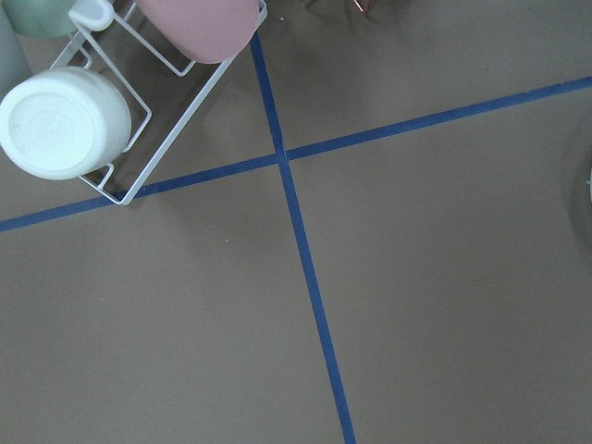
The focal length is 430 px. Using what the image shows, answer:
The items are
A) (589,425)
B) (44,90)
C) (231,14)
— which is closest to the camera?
(44,90)

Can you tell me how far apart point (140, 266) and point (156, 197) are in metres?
0.067

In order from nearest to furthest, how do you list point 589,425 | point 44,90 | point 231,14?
point 44,90 < point 231,14 < point 589,425

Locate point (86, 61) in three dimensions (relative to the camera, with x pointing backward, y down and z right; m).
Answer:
(-0.405, -0.154, -0.198)

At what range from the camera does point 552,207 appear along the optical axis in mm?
394

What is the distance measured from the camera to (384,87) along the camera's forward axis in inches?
15.82

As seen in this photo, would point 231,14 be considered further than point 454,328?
No

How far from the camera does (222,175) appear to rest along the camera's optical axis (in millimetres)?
403

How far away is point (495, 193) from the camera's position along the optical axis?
0.395 m

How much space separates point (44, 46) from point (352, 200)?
1.081ft

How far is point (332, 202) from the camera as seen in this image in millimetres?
400

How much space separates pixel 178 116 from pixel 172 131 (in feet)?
0.057

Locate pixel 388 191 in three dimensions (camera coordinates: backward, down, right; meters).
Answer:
(-0.398, -0.031, 0.086)

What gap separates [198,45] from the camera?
1.067 ft

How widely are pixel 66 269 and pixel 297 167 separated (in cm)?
23.7

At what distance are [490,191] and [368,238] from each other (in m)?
0.120

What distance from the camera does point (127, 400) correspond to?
0.398 meters

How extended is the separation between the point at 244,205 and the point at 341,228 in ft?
0.304

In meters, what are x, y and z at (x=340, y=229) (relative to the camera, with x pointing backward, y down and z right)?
(-0.399, 0.005, 0.041)

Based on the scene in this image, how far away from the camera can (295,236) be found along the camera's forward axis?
15.73 inches

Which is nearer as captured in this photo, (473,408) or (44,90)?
(44,90)

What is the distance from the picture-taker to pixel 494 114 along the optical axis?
0.398 metres

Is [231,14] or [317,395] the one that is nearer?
[231,14]
